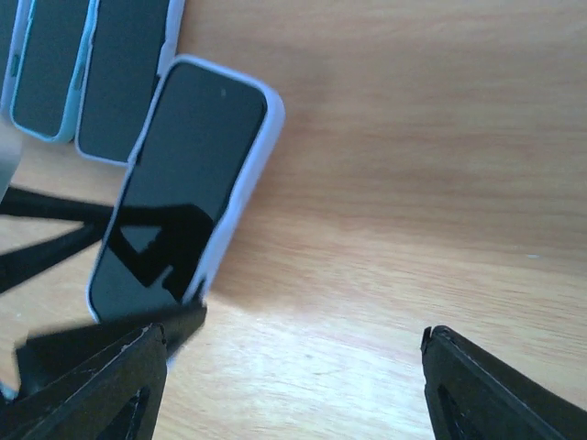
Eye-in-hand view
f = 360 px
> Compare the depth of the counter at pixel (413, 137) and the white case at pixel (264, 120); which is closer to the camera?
The white case
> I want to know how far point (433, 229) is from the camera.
18.0 cm
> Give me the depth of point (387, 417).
18.7 cm
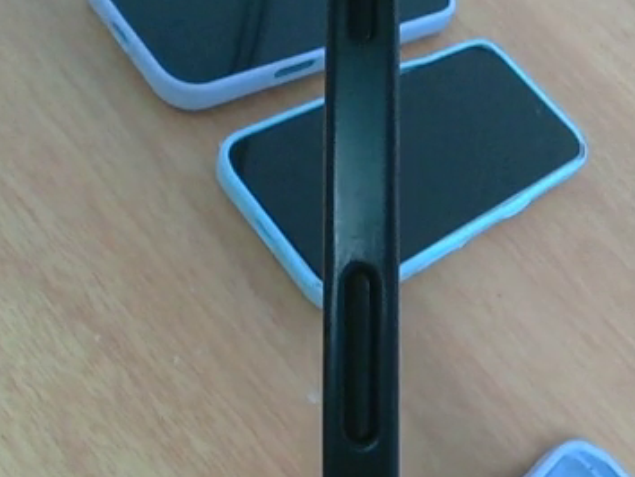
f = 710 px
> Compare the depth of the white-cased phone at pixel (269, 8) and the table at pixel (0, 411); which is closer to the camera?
The table
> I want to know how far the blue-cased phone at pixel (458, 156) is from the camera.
27.6 cm
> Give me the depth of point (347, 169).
7.2 cm
